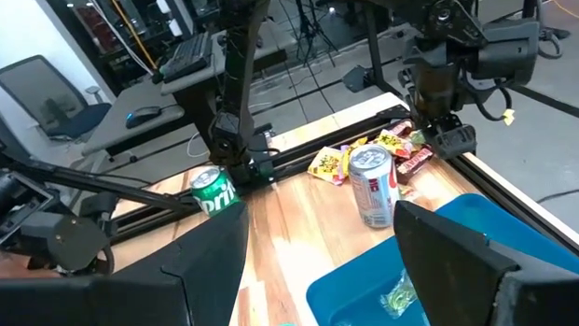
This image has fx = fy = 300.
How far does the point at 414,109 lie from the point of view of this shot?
about 46.9 cm
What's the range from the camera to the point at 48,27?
about 280.2 cm
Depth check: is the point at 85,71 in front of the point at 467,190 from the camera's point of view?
no
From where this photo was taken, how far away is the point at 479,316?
about 6.3 cm
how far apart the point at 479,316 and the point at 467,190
about 46.5 cm
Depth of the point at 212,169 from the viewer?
about 52.5 cm
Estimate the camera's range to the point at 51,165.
about 55.2 cm
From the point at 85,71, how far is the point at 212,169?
about 330.3 cm
